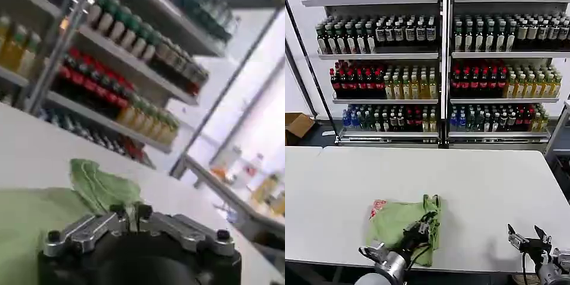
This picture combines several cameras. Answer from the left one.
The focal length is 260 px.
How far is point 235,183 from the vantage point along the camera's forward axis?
4.797ft

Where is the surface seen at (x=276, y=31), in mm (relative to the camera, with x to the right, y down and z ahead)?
(1258, -1049, 2559)

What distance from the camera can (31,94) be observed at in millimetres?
1136

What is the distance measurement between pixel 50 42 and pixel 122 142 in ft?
2.631

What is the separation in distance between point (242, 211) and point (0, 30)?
4.488 feet

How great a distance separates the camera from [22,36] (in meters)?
1.128

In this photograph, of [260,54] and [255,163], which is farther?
[260,54]

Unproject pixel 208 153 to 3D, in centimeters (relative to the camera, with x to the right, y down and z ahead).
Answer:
(70.5, 12.3, 285.3)

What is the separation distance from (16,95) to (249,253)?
1277 mm

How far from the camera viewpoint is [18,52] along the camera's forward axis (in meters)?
1.140

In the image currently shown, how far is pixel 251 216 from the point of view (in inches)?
47.33

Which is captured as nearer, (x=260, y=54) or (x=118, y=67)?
(x=118, y=67)

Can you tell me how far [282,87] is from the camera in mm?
2817

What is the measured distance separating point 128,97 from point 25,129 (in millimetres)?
1065

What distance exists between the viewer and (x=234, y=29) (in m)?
1.666

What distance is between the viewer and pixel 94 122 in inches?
66.02

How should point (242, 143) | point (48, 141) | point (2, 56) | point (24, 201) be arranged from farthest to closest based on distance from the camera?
point (242, 143) > point (2, 56) > point (48, 141) > point (24, 201)

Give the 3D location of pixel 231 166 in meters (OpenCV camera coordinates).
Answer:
(0.524, 0.142, 1.588)

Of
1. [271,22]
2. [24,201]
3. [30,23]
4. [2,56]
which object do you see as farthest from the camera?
[271,22]

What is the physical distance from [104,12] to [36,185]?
3.849 ft

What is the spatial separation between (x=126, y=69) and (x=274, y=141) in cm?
216.3

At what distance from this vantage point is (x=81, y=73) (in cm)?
131.4

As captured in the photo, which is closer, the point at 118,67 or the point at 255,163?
the point at 255,163
